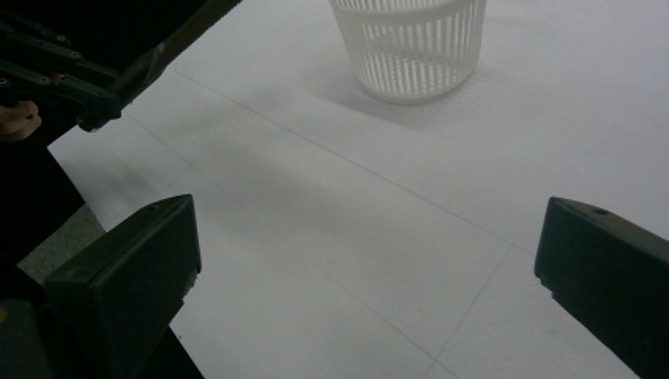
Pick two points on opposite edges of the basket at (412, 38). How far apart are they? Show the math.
Actual size: about 11.8 cm
Edge pixels: (347, 52), (478, 52)
Apparent size = 478 - 347 = 131 px
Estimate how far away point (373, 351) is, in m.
0.22
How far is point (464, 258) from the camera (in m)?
0.23
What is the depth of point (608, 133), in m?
0.26
